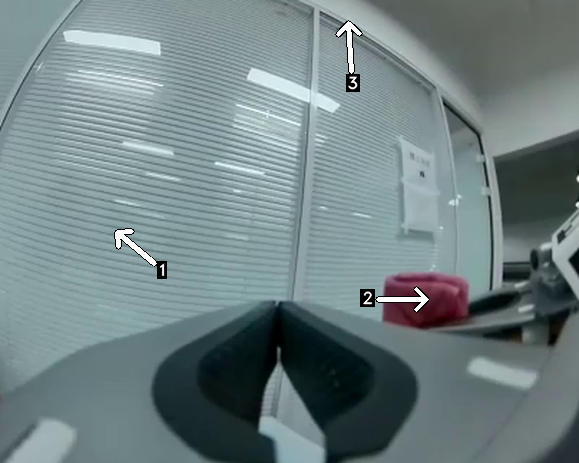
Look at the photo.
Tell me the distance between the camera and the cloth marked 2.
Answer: 171 mm or so.
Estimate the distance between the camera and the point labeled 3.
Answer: 976 mm, roughly.
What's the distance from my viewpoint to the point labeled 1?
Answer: The depth is 542 mm.
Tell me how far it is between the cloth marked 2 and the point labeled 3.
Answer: About 1601 mm, straight-line.
